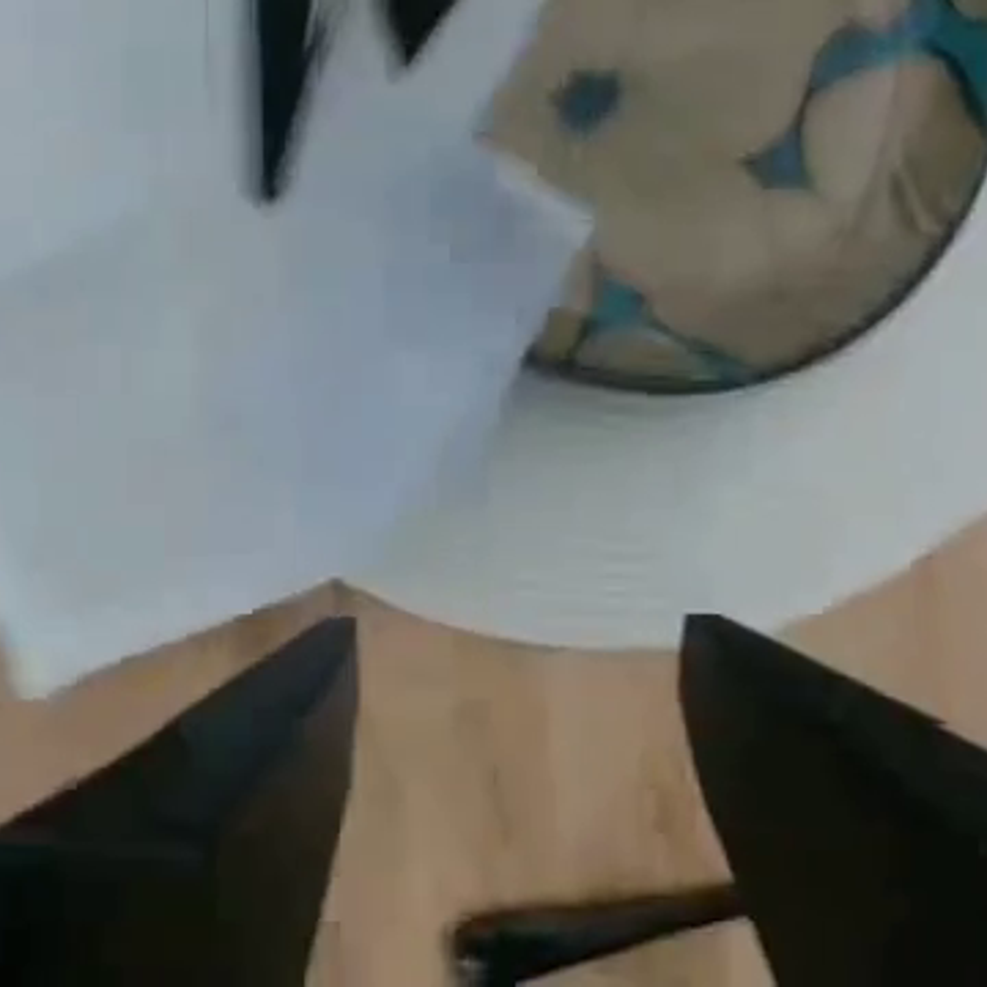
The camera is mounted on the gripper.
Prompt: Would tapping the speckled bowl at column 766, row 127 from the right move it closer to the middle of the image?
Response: Yes.

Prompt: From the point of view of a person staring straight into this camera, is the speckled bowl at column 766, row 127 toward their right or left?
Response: Left.

